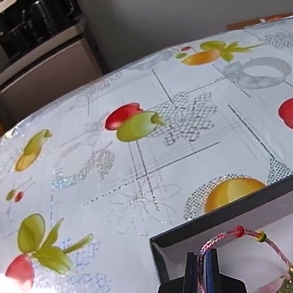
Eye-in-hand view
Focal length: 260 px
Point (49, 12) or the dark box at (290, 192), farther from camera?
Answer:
point (49, 12)
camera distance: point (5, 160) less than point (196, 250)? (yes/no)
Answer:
no
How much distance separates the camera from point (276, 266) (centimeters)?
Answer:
12.9 cm
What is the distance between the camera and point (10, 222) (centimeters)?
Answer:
27.7 cm
